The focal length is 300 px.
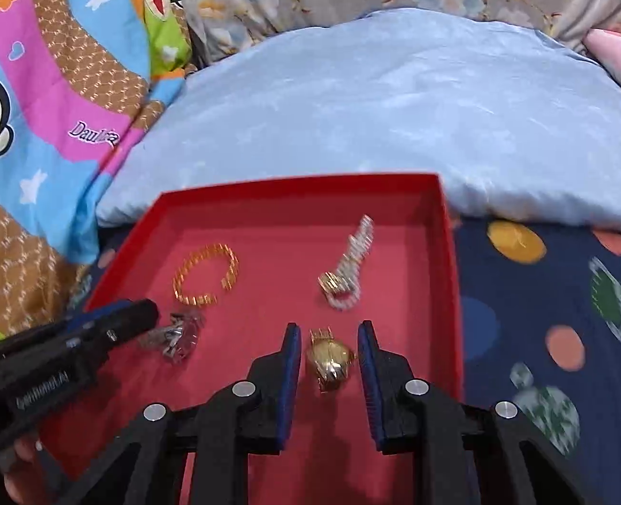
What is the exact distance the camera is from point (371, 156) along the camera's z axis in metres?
0.23

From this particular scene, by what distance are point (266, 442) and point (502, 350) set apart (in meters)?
0.14

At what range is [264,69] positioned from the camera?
535mm

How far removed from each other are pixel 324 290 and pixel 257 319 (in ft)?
0.16

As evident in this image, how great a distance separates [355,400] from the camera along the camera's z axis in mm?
145

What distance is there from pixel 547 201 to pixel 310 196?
18.6cm

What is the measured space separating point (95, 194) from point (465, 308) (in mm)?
421

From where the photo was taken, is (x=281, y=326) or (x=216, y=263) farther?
(x=216, y=263)

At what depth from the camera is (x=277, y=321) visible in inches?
7.50

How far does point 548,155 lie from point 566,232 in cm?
7.6

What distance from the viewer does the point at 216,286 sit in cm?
22.1

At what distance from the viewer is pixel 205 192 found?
237 mm

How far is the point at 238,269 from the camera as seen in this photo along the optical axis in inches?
8.98

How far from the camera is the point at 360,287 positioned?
0.626 ft

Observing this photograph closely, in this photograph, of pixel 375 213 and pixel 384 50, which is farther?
pixel 384 50

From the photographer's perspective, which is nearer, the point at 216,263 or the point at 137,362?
the point at 137,362

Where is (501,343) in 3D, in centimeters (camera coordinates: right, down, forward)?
(11.2, 5.3, 14.2)

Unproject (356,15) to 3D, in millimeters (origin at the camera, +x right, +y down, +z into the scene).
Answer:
(126, -738, 693)

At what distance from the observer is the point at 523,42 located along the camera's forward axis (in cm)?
49.3

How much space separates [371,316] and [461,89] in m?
0.33

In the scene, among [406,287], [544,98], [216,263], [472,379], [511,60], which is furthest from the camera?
[511,60]

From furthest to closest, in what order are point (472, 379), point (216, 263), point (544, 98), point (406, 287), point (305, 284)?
point (544, 98)
point (216, 263)
point (305, 284)
point (406, 287)
point (472, 379)

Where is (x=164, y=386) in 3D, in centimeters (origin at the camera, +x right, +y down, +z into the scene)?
(-10.2, 9.1, 17.2)
